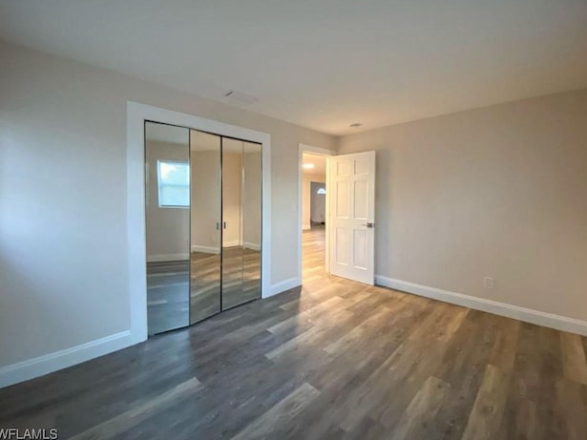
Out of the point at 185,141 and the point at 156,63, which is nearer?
the point at 156,63

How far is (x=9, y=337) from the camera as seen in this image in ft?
6.24

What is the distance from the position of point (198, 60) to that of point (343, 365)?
9.01 ft

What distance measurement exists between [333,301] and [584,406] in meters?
2.27

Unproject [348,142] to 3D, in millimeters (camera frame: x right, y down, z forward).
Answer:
(938, -1312, 4509)

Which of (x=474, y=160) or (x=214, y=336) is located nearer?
(x=214, y=336)

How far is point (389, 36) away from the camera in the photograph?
5.83 ft

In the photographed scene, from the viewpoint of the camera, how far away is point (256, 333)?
108 inches

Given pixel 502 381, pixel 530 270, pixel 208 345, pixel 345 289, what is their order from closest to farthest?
pixel 502 381 → pixel 208 345 → pixel 530 270 → pixel 345 289

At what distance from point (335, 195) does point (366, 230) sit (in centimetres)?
83

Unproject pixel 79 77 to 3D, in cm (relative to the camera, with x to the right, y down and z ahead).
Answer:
(-173, -115, 211)

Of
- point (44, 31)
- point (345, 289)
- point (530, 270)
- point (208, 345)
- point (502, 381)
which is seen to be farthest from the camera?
point (345, 289)

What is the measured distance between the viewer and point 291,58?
2.06 meters

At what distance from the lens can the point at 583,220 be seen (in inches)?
107

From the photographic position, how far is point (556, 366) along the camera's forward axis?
88.2 inches

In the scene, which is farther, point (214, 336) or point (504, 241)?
point (504, 241)

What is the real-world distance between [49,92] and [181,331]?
7.79 ft

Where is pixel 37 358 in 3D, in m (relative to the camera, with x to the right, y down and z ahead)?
(-1.97, 1.06, 2.02)

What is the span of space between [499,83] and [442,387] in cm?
272

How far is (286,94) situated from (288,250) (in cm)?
214

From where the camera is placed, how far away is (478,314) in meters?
3.24

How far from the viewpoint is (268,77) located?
239 centimetres

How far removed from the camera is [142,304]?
2539mm
